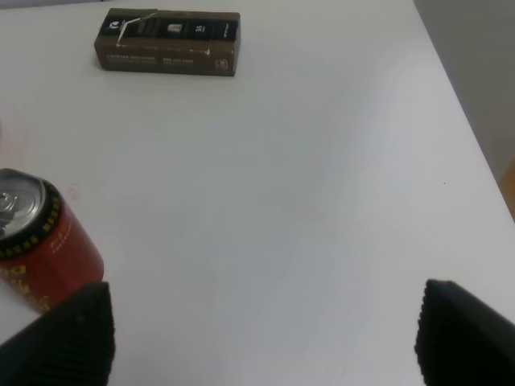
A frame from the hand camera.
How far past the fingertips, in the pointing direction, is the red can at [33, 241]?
Estimated 6.8 in.
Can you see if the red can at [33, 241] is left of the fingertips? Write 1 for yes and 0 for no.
1
